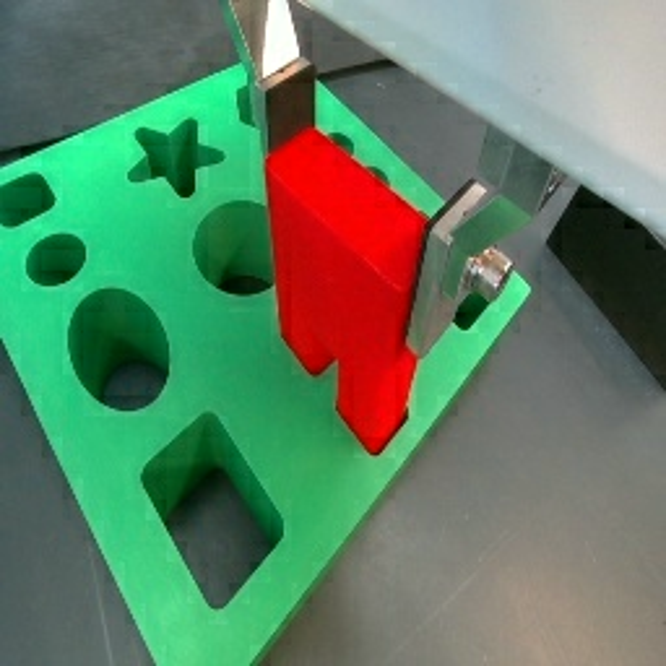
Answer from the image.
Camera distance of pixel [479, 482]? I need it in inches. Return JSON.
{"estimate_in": 9.1}
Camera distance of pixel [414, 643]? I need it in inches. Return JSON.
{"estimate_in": 7.5}
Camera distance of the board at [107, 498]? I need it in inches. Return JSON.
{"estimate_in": 6.1}
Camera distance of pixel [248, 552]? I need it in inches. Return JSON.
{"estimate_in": 7.8}
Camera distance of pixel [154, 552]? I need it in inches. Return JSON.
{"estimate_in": 5.8}
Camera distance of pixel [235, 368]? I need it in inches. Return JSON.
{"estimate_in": 7.3}
